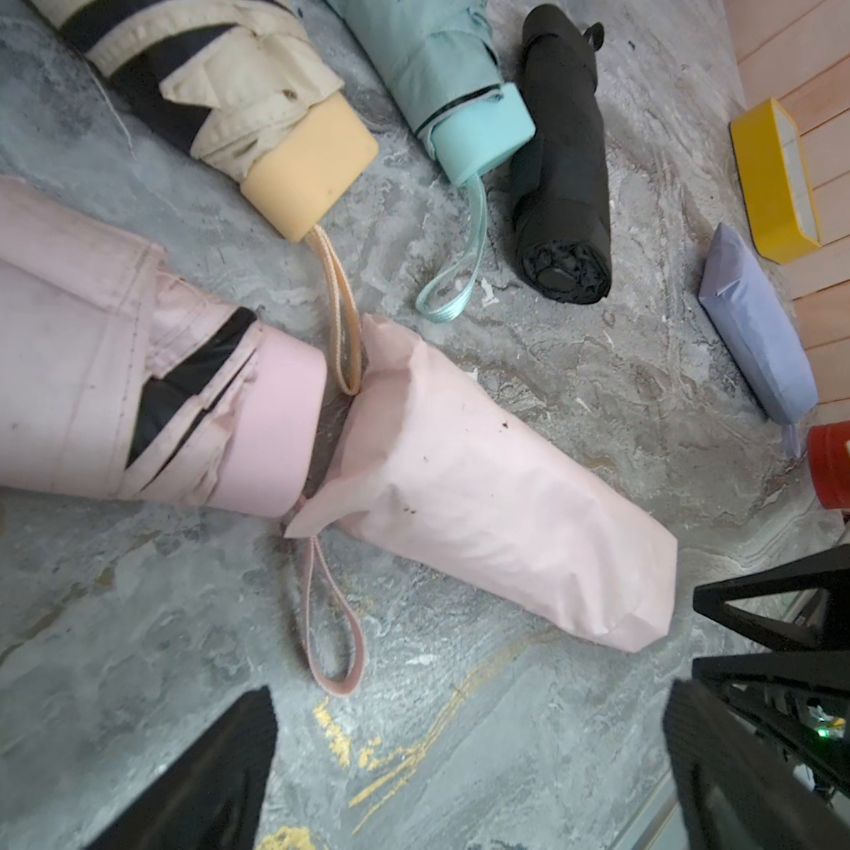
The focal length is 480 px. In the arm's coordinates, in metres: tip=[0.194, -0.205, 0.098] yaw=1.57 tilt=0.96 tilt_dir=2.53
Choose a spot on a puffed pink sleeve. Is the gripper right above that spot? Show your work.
Puffed pink sleeve: pixel (503, 516)
Spot straight below the gripper: (312, 653)
Offset right in the picture ~ 0.050 m
Offset up in the picture ~ 0.042 m
Picture right, in the arm's axes = (cos(yaw), sin(yaw)) = (cos(1.57), sin(1.57)) = (0.001, 1.000)
Picture up, in the arm's axes = (-sin(yaw), cos(yaw)) = (-1.000, 0.001)
Move = offset right * picture right + offset up * picture up = 0.050 * (0.001, 1.000) + 0.042 * (-1.000, 0.001) = (-0.042, 0.050) m
Goal = tip + move = (0.194, -0.205) + (-0.042, 0.050) = (0.152, -0.155) m
Distance to move = sqrt((-0.042)**2 + 0.050**2) = 0.065 m
Lined up (within 0.02 m)? 0.065 >= 0.02, so no
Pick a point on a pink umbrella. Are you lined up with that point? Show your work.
Pink umbrella: pixel (47, 346)
Spot straight below the gripper: (312, 653)
Offset right in the picture ~ -0.077 m
Offset up in the picture ~ 0.067 m
Picture right, in the arm's axes = (cos(yaw), sin(yaw)) = (cos(1.57), sin(1.57)) = (0.001, 1.000)
Picture up, in the arm's axes = (-sin(yaw), cos(yaw)) = (-1.000, 0.001)
Move = offset right * picture right + offset up * picture up = -0.077 * (0.001, 1.000) + 0.067 * (-1.000, 0.001) = (-0.067, -0.077) m
Goal = tip + move = (0.194, -0.205) + (-0.067, -0.077) = (0.127, -0.282) m
Distance to move = sqrt((-0.067)**2 + (-0.077)**2) = 0.102 m
Lined up (within 0.02 m)? 0.102 >= 0.02, so no
